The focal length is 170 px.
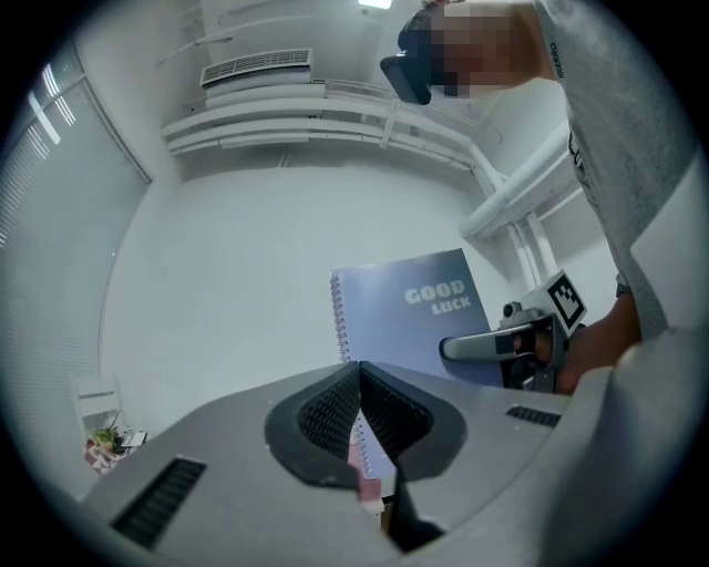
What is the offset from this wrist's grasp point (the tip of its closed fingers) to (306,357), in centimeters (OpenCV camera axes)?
(-25.6, 34.0, 66.7)

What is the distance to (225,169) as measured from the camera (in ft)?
3.926

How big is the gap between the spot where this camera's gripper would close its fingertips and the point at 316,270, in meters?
0.887

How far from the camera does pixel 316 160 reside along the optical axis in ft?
4.361

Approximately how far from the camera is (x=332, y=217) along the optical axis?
111.1 cm

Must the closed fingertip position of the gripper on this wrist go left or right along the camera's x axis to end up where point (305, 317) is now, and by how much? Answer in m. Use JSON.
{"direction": "left", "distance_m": 0.275}

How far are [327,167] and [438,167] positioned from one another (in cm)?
123.9

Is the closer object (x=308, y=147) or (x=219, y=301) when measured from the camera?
(x=219, y=301)

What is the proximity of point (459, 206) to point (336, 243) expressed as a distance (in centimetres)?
125.7

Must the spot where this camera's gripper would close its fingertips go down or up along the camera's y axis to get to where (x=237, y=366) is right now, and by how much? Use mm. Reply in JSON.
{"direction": "down", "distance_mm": 380}

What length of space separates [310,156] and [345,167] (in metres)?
0.364

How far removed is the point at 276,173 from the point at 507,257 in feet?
7.184

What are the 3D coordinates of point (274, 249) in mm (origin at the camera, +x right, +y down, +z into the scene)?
(-503, -180, 966)

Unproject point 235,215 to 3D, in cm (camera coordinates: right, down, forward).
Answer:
(-87.5, -46.3, 102.3)

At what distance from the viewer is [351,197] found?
1.201 metres

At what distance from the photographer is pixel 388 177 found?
4.439 feet

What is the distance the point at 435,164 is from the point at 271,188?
5.730ft

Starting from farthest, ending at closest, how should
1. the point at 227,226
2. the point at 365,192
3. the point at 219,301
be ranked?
the point at 365,192 > the point at 227,226 > the point at 219,301

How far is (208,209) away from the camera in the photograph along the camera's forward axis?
39.85 inches

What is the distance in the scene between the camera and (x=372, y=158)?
1437 mm

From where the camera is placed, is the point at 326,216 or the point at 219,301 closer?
the point at 219,301

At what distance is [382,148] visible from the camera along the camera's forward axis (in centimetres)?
154.0

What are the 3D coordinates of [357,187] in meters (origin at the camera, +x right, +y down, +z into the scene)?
(0.012, -0.736, 1.251)

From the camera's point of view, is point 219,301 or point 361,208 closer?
point 219,301

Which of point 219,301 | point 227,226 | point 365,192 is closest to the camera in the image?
point 219,301

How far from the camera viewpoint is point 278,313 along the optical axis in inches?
32.65

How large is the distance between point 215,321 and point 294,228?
0.732 m
